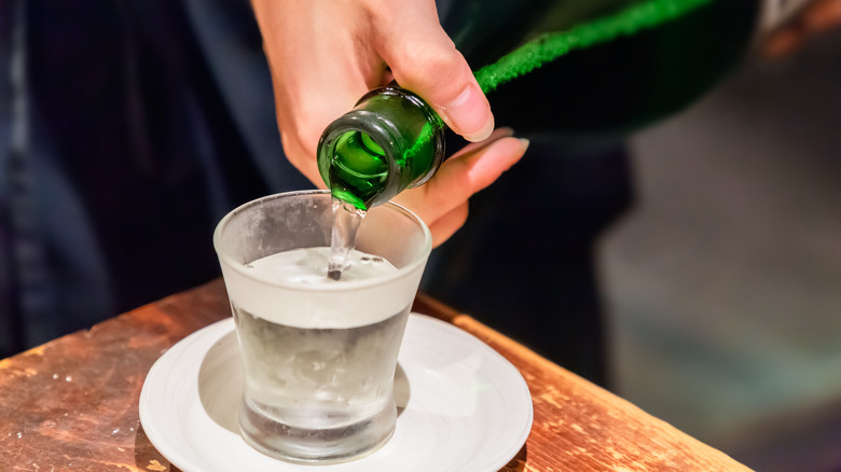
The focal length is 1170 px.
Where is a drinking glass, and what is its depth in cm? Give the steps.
Position in the image: (319, 327)
Edges: (317, 191), (319, 462)
Span in the image = √((319 − 317)² + (462 − 191)²) = 271 px
Actual span ≈ 8.7 cm
Depth = focal length × actual span / span in the image = 1170 × 8.7 / 271 = 37.6 cm
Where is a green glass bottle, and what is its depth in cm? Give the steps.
Position in the image: (381, 147)
Edges: (327, 183), (435, 112)
Span in the image = √((435 − 327)² + (183 − 112)²) = 129 px
Actual span ≈ 4.4 cm
Depth = focal length × actual span / span in the image = 1170 × 4.4 / 129 = 39.9 cm
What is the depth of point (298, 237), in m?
0.402
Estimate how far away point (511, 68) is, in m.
0.462
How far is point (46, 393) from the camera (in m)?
0.413
